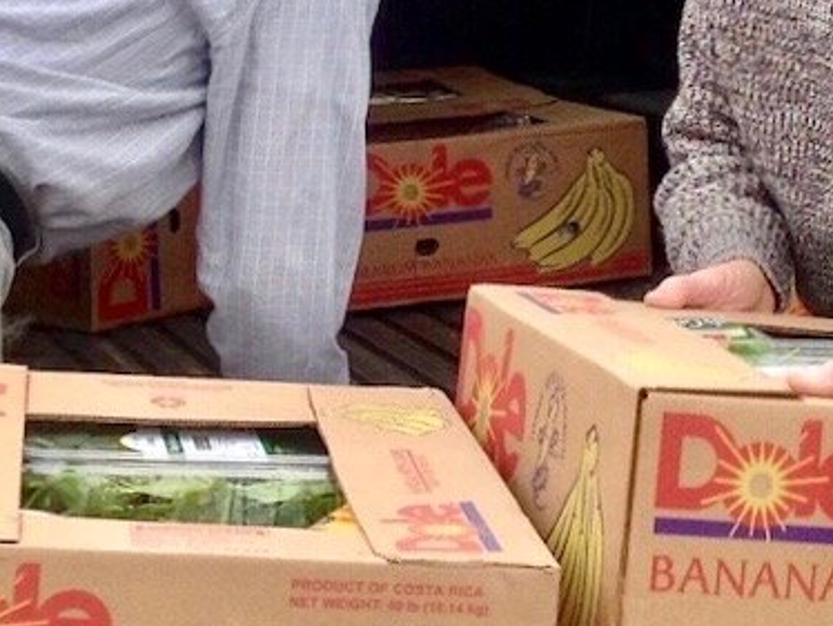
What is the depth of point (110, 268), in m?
4.570
